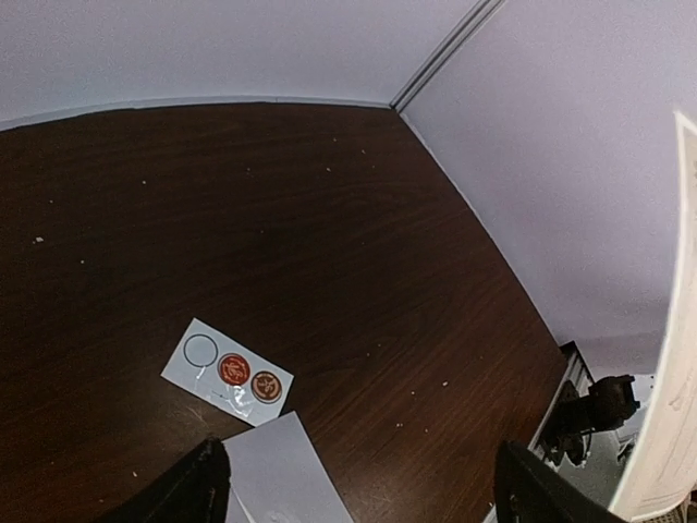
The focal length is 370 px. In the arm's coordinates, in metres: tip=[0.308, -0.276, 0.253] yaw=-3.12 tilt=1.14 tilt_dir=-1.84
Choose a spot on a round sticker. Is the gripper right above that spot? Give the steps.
Round sticker: at (233, 367)
Spot straight below the gripper: (209, 480)
Offset right in the image ≈ 0.007 m
Offset up in the image ≈ 0.108 m
Image right, in the arm's axes = (cos(yaw), sin(yaw)) = (cos(-3.12), sin(-3.12)) = (-1.000, -0.022)
Image up, in the arm's axes = (-sin(yaw), cos(yaw)) = (0.022, -1.000)
Move = offset right * image right + offset up * image up = 0.007 * (-1.000, -0.022) + 0.108 * (0.022, -1.000) = (-0.005, -0.108) m
Goal = tip + move = (0.308, -0.276) + (-0.005, -0.108) = (0.303, -0.384) m
Distance to move = sqrt((-0.005)^2 + (-0.108)^2) = 0.108 m
Lined up (within 0.02 m)? 0.108 >= 0.02, so no
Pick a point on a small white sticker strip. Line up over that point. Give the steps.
Small white sticker strip: at (209, 364)
Spot straight below the gripper: (209, 480)
Offset right in the image ≈ -0.017 m
Offset up in the image ≈ 0.104 m
Image right, in the arm's axes = (cos(yaw), sin(yaw)) = (cos(-3.12), sin(-3.12)) = (-1.000, -0.022)
Image up, in the arm's axes = (-sin(yaw), cos(yaw)) = (0.022, -1.000)
Move = offset right * image right + offset up * image up = -0.017 * (-1.000, -0.022) + 0.104 * (0.022, -1.000) = (0.019, -0.104) m
Goal = tip + move = (0.308, -0.276) + (0.019, -0.104) = (0.327, -0.380) m
Distance to move = sqrt(0.019^2 + (-0.104)^2) = 0.106 m
Lined up before moving (within 0.02 m)? 0.106 >= 0.02, so no
